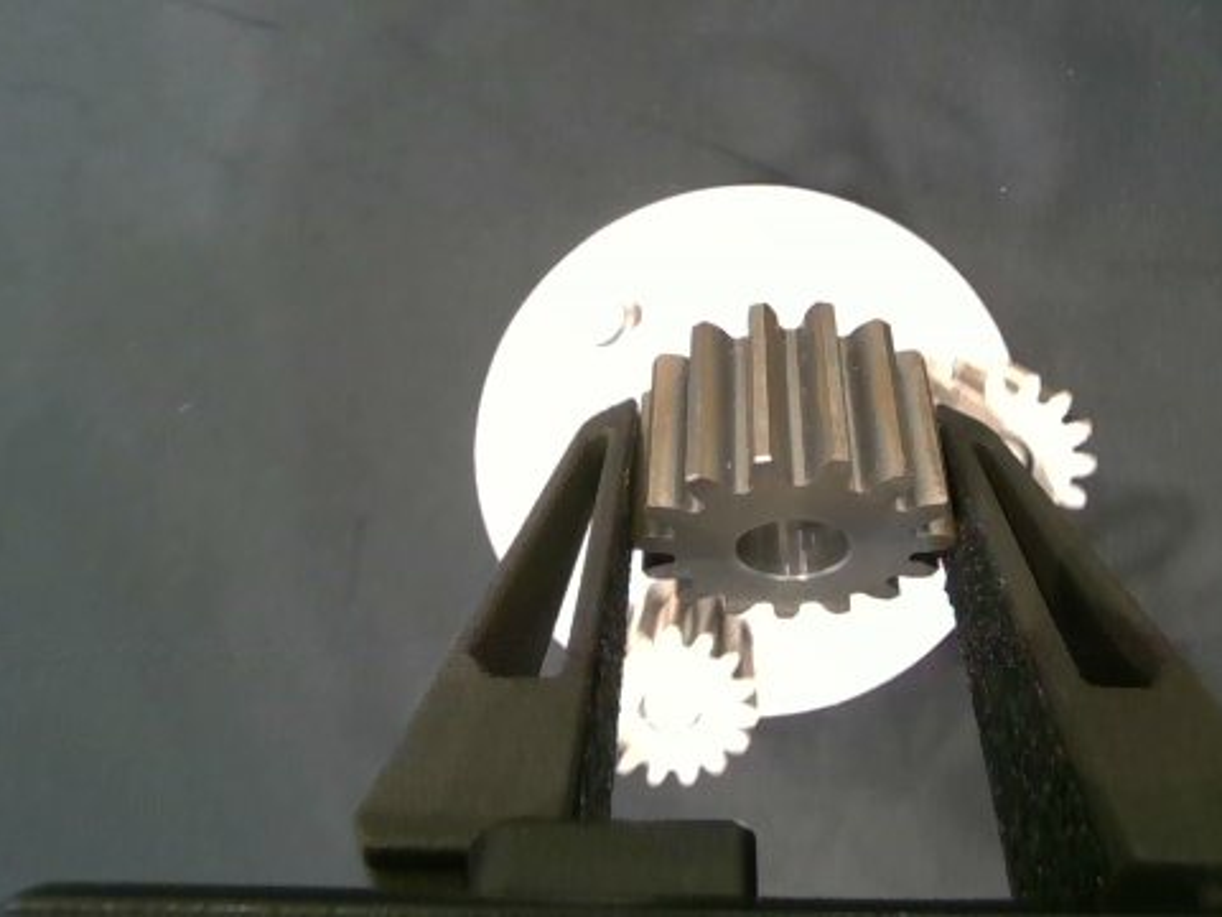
To touch the white disc, would the camera have to travel farther than the silvery toothed metal gear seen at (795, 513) is from it?
yes
After spinning the image a full circle, would the silvery toothed metal gear lie left or right of centre?
right
A scanner reads this picture one horizontal line at a time, beginning with the bottom line. Which of the white disc or the silvery toothed metal gear does it reach first?
the silvery toothed metal gear
If the camera pans steadily, which direction, left or right, makes the silvery toothed metal gear drop out of view soonest?
left
A shout from the camera bounces off each object. Which of the white disc or the silvery toothed metal gear sends its echo back slower?
the white disc
